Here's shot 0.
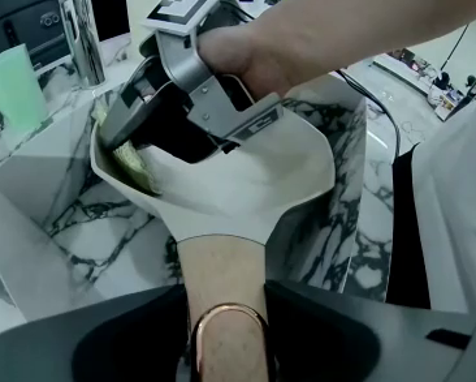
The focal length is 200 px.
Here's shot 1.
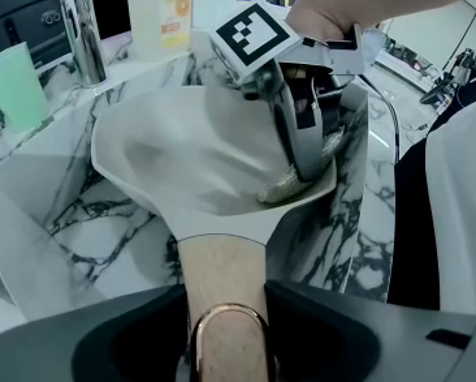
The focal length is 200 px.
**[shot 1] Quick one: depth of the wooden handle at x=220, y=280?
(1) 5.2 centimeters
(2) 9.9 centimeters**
(2) 9.9 centimeters

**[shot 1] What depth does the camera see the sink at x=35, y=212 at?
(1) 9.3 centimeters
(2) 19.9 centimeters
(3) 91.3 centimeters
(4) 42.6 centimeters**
(2) 19.9 centimeters

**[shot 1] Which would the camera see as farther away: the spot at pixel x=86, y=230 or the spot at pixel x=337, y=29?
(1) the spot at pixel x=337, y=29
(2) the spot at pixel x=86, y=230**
(2) the spot at pixel x=86, y=230

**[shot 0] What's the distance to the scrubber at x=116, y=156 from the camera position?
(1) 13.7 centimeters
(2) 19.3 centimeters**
(2) 19.3 centimeters

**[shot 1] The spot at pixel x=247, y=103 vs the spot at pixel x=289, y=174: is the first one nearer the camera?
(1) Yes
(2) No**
(2) No

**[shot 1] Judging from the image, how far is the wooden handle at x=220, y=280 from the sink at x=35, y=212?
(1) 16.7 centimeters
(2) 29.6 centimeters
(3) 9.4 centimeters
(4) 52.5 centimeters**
(2) 29.6 centimeters

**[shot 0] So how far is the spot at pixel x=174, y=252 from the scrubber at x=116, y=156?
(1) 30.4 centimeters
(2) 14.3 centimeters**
(2) 14.3 centimeters

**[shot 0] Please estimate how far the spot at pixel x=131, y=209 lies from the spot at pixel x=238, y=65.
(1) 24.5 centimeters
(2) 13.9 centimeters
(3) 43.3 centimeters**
(1) 24.5 centimeters

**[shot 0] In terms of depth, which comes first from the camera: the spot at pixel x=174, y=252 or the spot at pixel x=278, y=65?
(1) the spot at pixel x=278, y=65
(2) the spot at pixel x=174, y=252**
(1) the spot at pixel x=278, y=65

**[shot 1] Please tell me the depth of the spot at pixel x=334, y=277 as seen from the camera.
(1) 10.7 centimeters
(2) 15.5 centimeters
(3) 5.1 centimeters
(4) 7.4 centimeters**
(1) 10.7 centimeters

